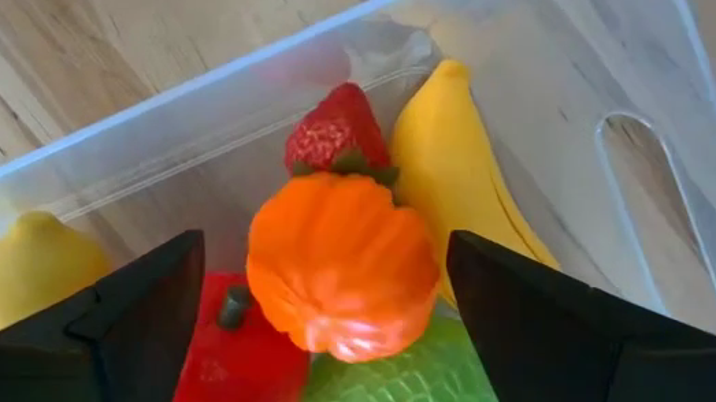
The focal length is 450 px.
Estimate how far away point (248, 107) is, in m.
0.15
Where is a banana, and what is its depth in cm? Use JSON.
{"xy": [449, 183], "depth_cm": 12.2}
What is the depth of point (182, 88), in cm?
15.3
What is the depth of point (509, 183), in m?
0.16
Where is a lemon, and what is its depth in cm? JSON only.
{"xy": [44, 261], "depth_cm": 12.8}
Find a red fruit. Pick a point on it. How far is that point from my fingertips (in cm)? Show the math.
Where the fingertips would meet: at (337, 253), depth ≈ 11.0 cm
Red fruit: at (337, 129), depth ≈ 11.8 cm
Ahead = object depth - fingertip depth = 11.8 - 11.0 = 0.8 cm
Right of the fingertips ≈ 0.1 cm
Down from the fingertips ≈ -3.2 cm
Total distance = sqrt(ahead^2 + right^2 + down^2) = sqrt(0.8^2 + 0.1^2 + (-3.2)^2) = 3.3 cm
